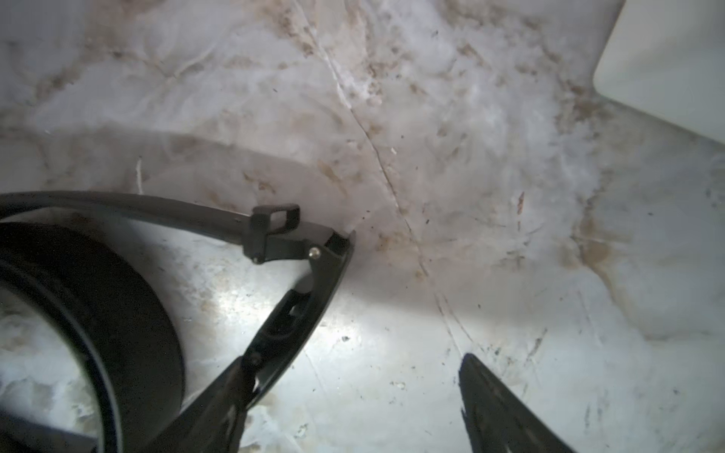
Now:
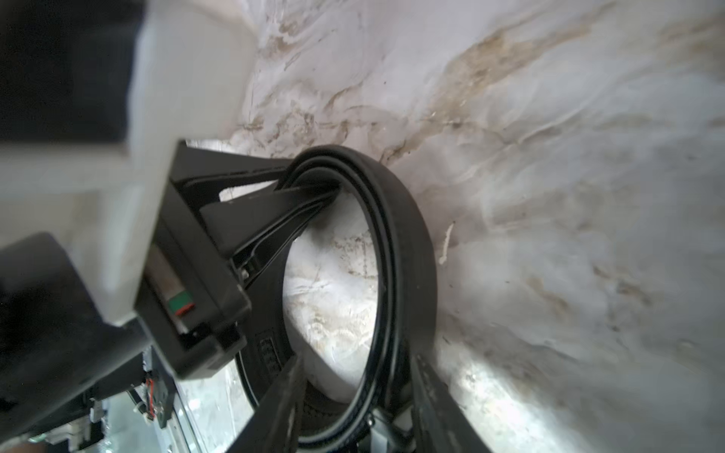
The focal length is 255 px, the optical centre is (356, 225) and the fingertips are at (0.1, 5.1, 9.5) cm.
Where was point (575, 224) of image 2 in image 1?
[228, 144]
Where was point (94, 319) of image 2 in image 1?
out of view
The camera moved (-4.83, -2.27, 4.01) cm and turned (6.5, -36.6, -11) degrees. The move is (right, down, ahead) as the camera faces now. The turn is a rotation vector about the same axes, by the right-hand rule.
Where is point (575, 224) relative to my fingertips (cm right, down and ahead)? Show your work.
Same point in image 1: (228, 144)
Lens distortion: small
Without the rotation = (228, 144) rotated by (-6.5, 36.6, 11) degrees = (414, 175)
Shift in x = 414 - 575 = -161 px
Pixels from centre = 414 - 356 = 58 px
Depth = (focal length * move right - pixels from centre * move ahead) / shift = (255 * (-4.83) - 58 * 4.01) / (-161) = (-1231.65 - 232.58) / (-161) = -1464.23 / (-161) = 9.1 cm
Right of the camera = (x - centre x) * depth / focal length = (575 - 356) * 9.1 / 255 = 7.8 cm
Down from the camera = (y - centre y) * depth / focal length = (224 - 225) * 9.1 / 255 = 0.0 cm
Offset = (right, down, depth) - fingertips = (7.8, 0.0, 9.1) - (0.1, 5.1, 9.5) = (7.7, -5.1, -0.4) cm
Between the fingers? no
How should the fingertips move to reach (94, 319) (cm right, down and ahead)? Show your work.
Same point in image 1: out of view, so can't triangulate
Depth by eye ~ 8.1 cm
Right of the camera ~ -8.4 cm
Down from the camera ~ 2.8 cm
Offset = (right, down, depth) - fingertips = (-8.4, 2.8, 8.1) - (0.1, 5.1, 9.5) = (-8.5, -2.3, -1.4) cm
Between the fingers? no
